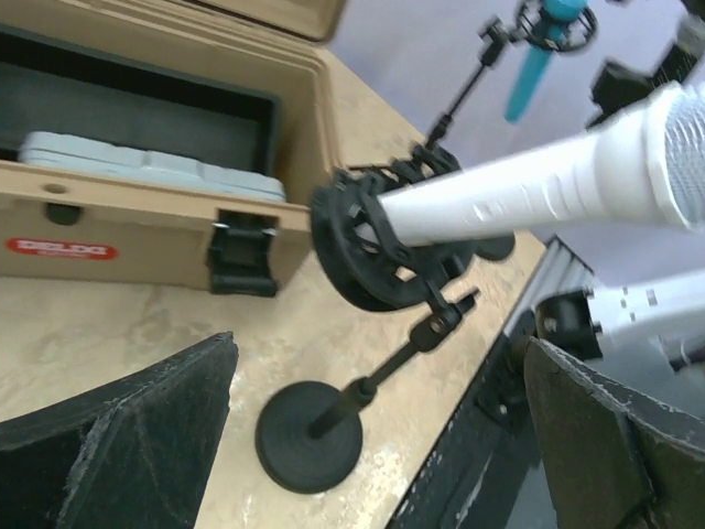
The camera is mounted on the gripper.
How far forward along the gripper's pointing direction does the white microphone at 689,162 sit relative to the gripper's fingertips in meters? Just the number.

0.041

How far apart are the fingertips and the toolbox at 43,217 in meters? Just the number.

0.343

To get my fingers lined up with the white microphone, which way and how far do I move sideways in meters? Just the number. Count right as positive.

+0.096

